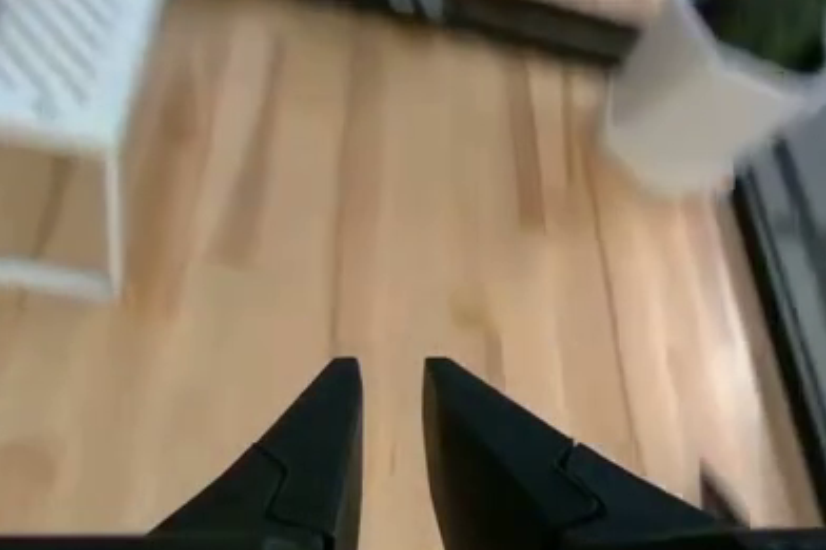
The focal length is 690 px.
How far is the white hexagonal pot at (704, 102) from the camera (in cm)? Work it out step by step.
Real span ≈ 12.3 cm
Opposite edges: (641, 37), (775, 132)
Span in pixels = √((775 - 641)² + (132 - 37)²) = 164 px
Distance = focal length × real span / span in pixels = 690 × 12.3 / 164 = 51.8 cm
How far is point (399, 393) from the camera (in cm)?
43.6
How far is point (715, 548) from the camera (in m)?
0.039
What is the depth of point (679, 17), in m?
0.494
